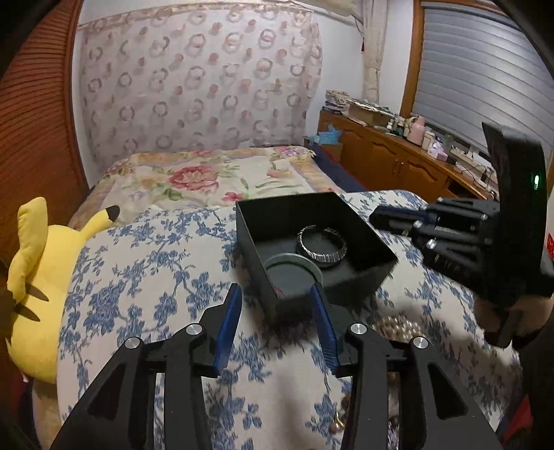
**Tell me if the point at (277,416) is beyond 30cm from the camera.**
nope

